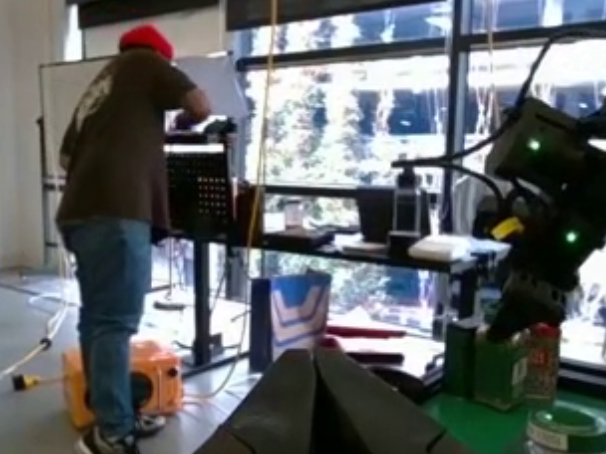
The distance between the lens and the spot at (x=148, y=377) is 2552 mm.
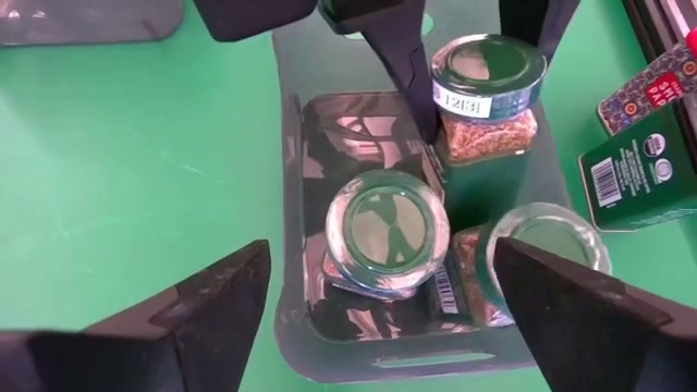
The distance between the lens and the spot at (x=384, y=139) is 262 mm.
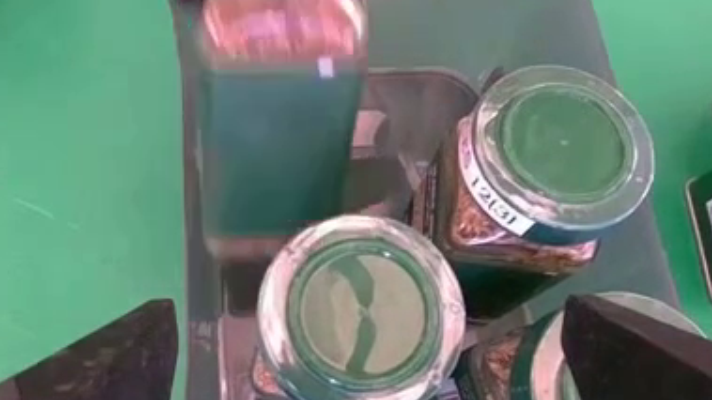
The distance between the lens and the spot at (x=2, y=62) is 265 mm.
